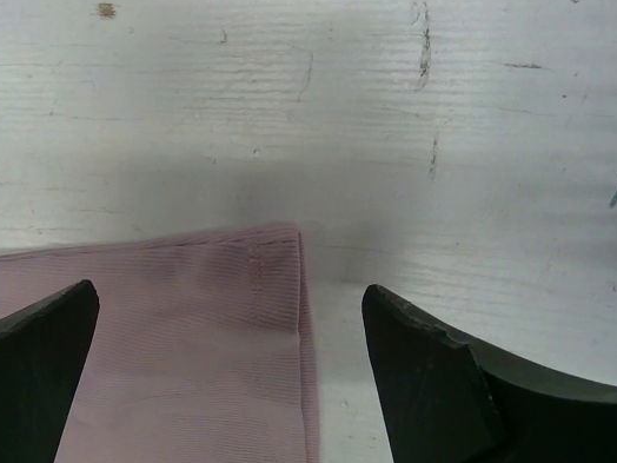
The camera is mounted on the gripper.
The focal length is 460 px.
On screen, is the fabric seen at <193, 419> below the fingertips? yes
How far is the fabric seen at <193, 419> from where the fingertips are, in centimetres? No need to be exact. approx. 10 centimetres
